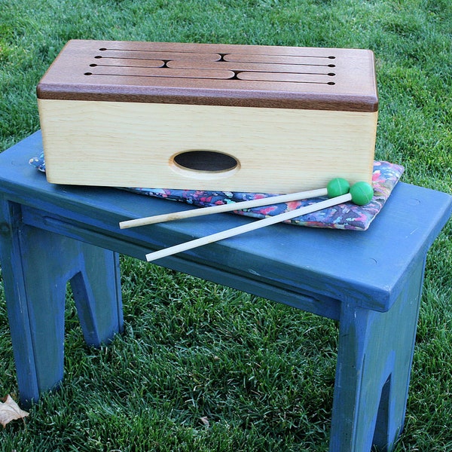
| the wooden box drum near (209, 115) distance from viewpoint (feet) | 4 |
| d(pixel (159, 365), the wooden box drum near (209, 115)) (feet) | 2 |
| nearer of pixel (159, 365) and the floral fabric pouch near (319, 218) | floral fabric pouch near (319, 218) |
| the floral fabric pouch near (319, 218) / pixel (67, 206) distance (feet) | 1 |
